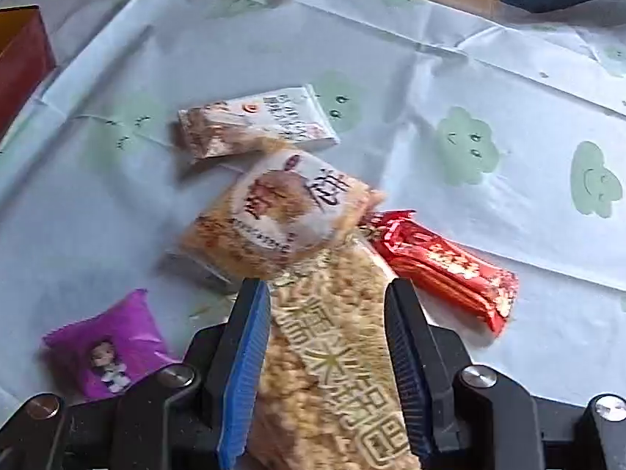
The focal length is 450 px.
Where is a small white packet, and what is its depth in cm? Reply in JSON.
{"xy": [240, 125], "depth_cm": 25.2}
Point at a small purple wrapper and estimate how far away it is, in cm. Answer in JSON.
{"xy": [109, 351], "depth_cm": 15.1}
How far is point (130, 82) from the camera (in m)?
0.289
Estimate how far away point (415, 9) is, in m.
0.380
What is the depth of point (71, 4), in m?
0.364
